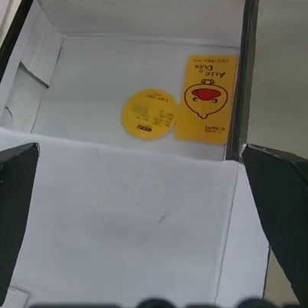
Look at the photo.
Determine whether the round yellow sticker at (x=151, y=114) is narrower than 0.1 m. yes
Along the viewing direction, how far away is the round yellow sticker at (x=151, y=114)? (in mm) 239
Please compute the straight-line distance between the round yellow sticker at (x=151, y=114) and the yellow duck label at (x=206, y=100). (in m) 0.043
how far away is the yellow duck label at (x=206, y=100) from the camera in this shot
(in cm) 23.1
